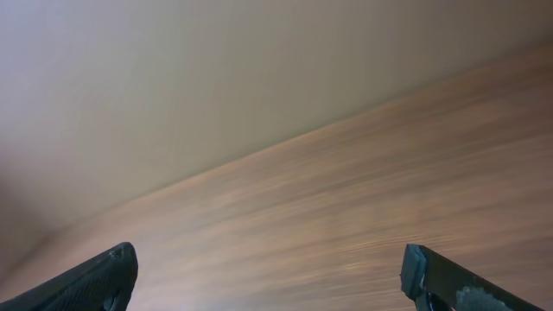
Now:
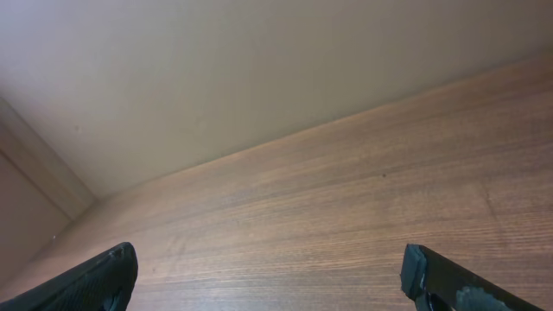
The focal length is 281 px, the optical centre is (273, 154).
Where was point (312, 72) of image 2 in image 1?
[268, 94]
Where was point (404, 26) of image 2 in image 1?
[348, 50]
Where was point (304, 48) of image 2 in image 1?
[258, 72]
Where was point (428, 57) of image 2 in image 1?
[372, 77]
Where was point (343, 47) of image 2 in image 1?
[295, 69]
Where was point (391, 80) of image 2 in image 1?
[342, 99]
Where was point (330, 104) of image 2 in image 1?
[287, 123]
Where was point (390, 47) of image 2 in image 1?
[338, 68]
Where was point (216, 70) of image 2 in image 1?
[173, 94]
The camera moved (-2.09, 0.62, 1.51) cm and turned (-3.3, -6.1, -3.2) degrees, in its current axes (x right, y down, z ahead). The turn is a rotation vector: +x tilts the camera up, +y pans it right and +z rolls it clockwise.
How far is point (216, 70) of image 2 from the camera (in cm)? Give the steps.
In image 1: (173, 94)
Lens distortion: small
With the camera's turn undone = (173, 94) rotated by (3.3, 6.1, 3.2) degrees = (208, 74)
Shift in x = 208 - 216 = -8 px, too small to triangulate
Depth ~ 64.3 cm
